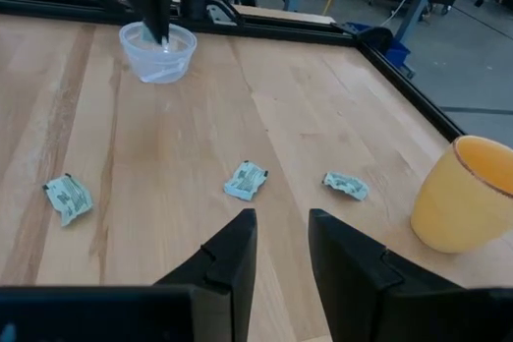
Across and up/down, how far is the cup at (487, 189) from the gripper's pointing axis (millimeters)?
The gripper should go 186 millimeters to the right and 53 millimeters down.
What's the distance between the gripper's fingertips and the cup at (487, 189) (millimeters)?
The gap is 240 millimeters.
